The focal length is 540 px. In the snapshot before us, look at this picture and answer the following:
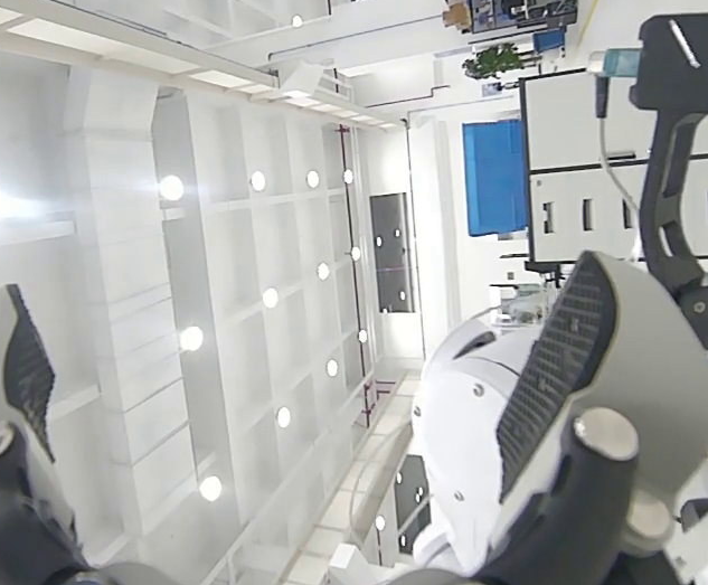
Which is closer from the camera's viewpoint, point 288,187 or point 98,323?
point 98,323

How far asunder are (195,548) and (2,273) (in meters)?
2.796

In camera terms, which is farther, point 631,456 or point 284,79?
point 284,79

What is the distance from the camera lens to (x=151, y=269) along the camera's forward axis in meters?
3.989

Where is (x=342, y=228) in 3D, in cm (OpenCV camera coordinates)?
(-9.5, -82.8, 683.6)

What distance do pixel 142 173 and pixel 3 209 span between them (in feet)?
3.610

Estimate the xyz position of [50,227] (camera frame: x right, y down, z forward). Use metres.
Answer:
(-2.053, -0.448, 3.395)

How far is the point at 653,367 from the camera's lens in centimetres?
9.2

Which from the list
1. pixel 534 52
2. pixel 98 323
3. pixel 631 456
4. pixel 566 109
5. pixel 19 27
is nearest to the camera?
pixel 631 456

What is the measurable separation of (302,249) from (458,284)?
6.291 feet

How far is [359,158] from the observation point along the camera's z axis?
668.7 cm

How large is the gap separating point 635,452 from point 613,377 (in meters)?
0.013

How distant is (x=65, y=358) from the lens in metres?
3.515

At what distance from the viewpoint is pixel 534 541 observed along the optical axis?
7.4 centimetres

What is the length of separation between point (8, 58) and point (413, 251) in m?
4.827

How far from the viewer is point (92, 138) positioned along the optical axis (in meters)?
3.500

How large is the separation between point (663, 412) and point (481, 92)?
6709 millimetres

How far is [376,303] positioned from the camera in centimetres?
700.4

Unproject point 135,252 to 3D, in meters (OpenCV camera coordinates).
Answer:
(-1.603, -0.310, 3.850)

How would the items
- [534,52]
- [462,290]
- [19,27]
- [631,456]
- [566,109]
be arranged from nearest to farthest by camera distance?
[631,456] → [566,109] → [19,27] → [534,52] → [462,290]

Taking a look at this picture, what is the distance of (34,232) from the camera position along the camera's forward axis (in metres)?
3.273

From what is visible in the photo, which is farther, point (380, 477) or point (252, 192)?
point (380, 477)

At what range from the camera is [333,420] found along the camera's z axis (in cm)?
649.5
